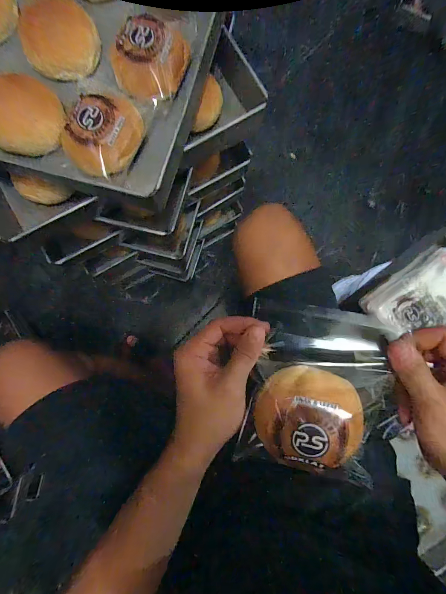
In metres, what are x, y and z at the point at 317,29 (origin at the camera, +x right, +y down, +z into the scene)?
(0.140, -0.398, 0.424)

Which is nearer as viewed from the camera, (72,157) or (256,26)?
(72,157)

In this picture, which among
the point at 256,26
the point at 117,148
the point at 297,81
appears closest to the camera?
the point at 117,148

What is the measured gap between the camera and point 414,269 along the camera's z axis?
1.705 feet

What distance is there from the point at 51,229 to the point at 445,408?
0.573 m

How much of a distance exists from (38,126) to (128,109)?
0.407ft

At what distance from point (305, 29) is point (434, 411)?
0.531 metres

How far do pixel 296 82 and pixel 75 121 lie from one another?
1.180 feet

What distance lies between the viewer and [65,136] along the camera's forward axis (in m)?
0.352

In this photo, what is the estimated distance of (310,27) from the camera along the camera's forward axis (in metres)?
0.427

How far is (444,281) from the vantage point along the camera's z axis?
0.514 m

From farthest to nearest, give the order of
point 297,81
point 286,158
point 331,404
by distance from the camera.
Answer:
1. point 286,158
2. point 297,81
3. point 331,404

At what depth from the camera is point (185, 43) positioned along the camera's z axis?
0.374 m

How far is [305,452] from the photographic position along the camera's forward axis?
24.6 cm

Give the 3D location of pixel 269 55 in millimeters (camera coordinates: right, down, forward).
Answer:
(73, -379, 447)

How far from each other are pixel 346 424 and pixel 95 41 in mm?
562

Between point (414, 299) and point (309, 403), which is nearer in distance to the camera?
point (309, 403)

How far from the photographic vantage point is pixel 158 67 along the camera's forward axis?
35.9cm

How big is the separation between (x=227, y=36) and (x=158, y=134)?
17.5 cm

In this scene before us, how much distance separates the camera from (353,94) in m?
0.462

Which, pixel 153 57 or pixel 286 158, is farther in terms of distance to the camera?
pixel 286 158

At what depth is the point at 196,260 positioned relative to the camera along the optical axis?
2.701ft

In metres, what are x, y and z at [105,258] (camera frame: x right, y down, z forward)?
(-0.256, -0.083, 0.624)
